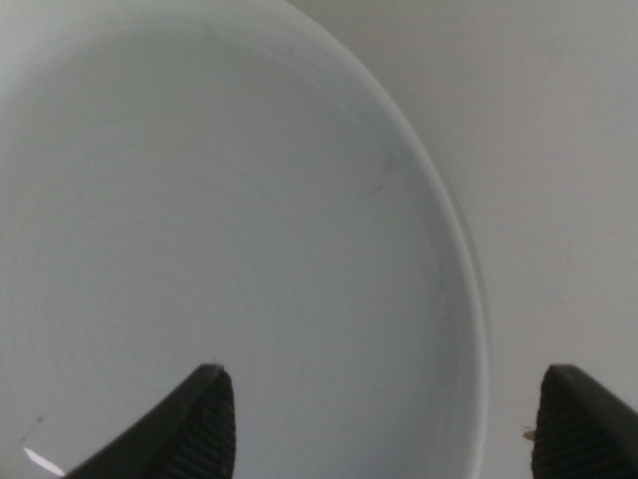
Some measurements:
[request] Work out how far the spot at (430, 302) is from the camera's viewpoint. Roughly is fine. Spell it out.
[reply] one hundred sixty-three millimetres
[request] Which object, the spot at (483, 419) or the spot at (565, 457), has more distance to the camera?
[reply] the spot at (483, 419)
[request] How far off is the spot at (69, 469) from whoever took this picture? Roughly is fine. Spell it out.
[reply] one hundred ninety-three millimetres
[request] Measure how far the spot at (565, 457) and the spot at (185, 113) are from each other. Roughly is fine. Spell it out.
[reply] one hundred twenty-seven millimetres
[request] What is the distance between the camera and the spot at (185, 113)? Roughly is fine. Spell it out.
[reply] one hundred seventy-nine millimetres
